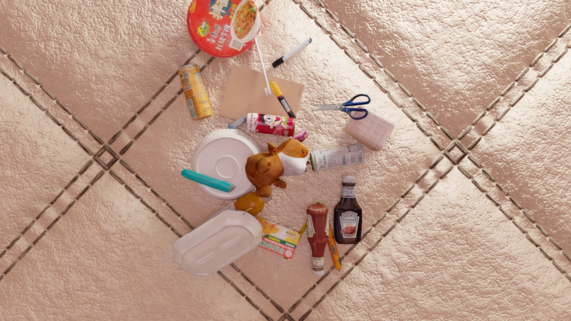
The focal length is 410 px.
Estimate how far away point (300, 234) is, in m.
1.169
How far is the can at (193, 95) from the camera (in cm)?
111.9
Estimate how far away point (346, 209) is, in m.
1.144
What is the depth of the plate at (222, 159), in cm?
113.1
